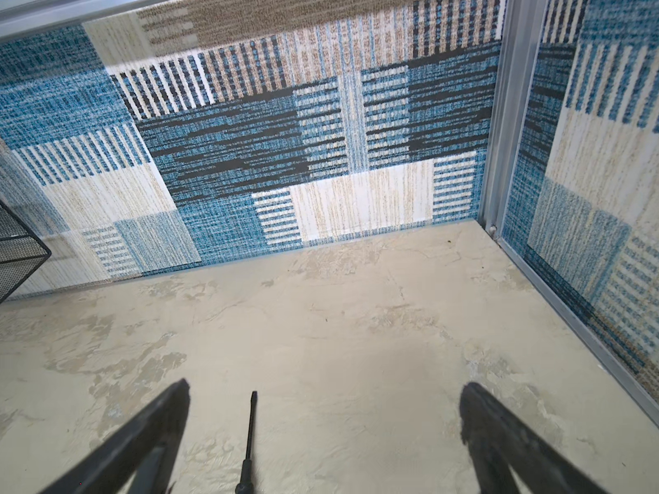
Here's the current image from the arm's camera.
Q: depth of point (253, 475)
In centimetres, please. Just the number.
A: 25.9
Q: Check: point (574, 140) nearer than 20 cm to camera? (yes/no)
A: No.
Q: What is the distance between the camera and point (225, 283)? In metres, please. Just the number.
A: 0.482
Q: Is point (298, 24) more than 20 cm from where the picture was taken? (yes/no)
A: Yes.
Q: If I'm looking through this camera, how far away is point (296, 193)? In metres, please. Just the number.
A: 0.504
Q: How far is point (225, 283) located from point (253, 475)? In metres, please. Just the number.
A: 0.286
